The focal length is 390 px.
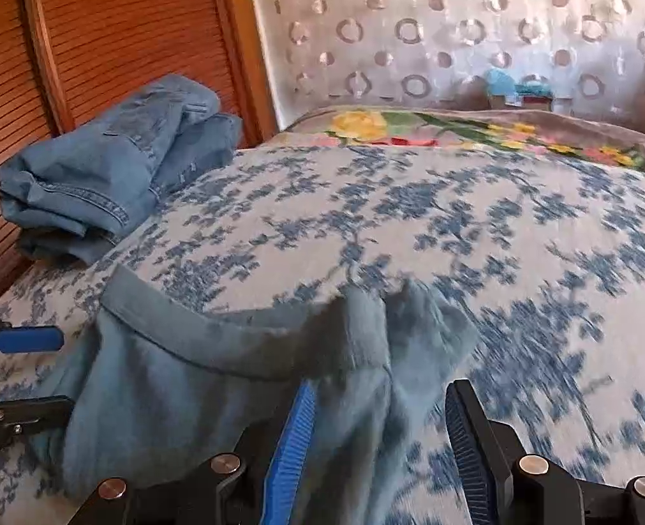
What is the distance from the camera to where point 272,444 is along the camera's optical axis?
8.4cm

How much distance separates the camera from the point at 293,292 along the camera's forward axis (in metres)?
0.279

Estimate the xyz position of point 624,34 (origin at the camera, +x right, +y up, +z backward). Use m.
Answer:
(1.443, 1.203, -1.300)

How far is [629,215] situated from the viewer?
10.88 inches

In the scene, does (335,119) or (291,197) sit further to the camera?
(335,119)

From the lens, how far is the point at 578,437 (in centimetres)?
14.8

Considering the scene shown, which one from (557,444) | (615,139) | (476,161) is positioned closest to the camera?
(557,444)

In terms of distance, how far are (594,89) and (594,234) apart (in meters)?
1.954

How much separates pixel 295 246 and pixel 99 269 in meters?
0.216

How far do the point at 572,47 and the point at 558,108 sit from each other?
0.363 m

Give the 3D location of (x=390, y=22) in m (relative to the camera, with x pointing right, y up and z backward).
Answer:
(0.323, 1.335, -1.874)

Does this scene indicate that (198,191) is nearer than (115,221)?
No

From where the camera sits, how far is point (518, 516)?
0.192 feet

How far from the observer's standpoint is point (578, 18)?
4.598 ft

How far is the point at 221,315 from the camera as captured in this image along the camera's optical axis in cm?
26.9

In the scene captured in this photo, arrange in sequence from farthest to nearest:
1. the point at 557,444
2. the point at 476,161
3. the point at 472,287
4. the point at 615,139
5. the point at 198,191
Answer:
the point at 615,139, the point at 198,191, the point at 476,161, the point at 472,287, the point at 557,444

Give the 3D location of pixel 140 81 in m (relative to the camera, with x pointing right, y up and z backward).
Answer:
(-0.538, 0.519, -0.967)

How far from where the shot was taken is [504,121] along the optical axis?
1.202 m

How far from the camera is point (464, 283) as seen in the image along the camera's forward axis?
252 mm

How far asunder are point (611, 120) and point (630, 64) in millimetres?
346

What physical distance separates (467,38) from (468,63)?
0.144 meters

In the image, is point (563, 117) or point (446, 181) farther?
point (563, 117)

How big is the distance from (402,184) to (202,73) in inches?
43.29
